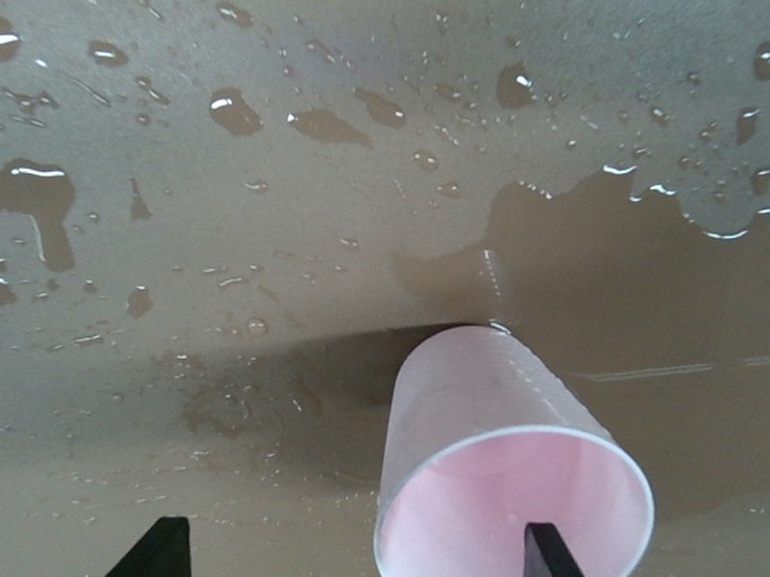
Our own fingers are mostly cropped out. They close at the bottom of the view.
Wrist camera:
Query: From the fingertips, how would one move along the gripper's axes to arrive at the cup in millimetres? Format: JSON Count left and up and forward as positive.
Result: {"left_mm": -51, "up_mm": 12, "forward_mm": 63}
